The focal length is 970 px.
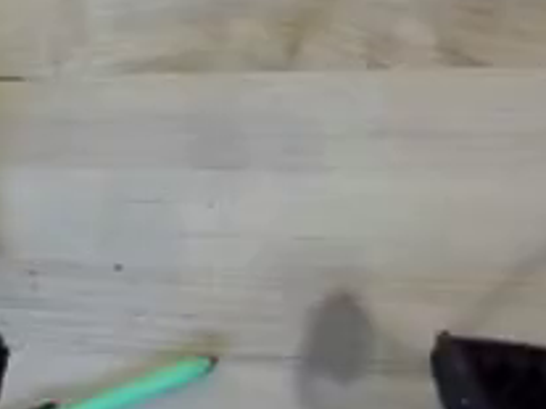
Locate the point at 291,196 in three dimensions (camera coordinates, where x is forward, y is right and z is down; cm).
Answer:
(44.4, 0.8, -0.3)

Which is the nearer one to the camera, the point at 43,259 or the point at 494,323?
the point at 494,323

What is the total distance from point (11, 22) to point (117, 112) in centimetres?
7.5

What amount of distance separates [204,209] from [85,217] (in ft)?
0.20

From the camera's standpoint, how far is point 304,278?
439mm

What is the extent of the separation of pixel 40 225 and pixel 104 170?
0.04 m

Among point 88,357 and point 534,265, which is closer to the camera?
point 534,265

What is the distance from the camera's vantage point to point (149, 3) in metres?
0.47

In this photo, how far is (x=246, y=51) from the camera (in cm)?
45.6

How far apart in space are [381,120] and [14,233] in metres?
0.19

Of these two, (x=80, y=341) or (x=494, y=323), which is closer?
(x=494, y=323)

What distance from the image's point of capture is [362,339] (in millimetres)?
430

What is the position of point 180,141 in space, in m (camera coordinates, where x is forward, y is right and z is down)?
(0.459, -0.044, -0.030)

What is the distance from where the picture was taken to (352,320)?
43.2 centimetres

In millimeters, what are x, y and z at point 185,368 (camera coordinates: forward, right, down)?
(439, -40, 76)

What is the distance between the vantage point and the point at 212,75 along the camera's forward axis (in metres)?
0.46

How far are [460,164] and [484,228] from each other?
3.0 cm

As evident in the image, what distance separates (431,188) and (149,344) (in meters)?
0.15

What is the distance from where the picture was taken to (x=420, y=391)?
1.385ft

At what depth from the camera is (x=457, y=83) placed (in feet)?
1.42

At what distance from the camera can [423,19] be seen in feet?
1.44
